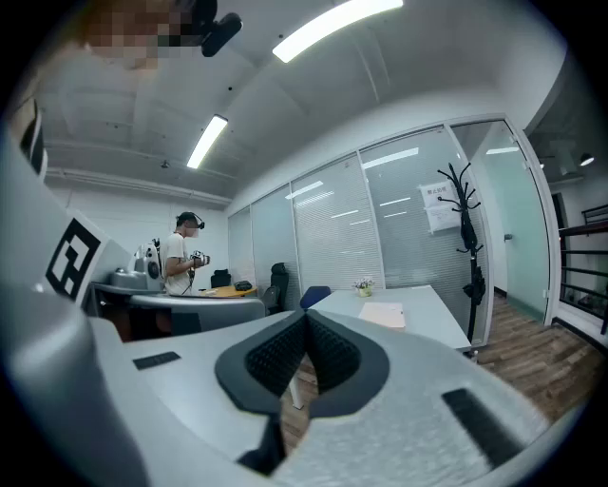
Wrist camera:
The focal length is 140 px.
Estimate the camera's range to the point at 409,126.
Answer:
The point at 409,126 sits about 113 cm away.
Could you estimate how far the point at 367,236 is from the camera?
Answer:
145 cm.
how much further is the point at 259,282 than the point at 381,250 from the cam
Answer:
Approximately 111 cm.
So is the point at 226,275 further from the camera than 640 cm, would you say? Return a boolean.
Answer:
false
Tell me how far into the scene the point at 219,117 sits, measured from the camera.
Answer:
It's roughly 127 cm from the lens.
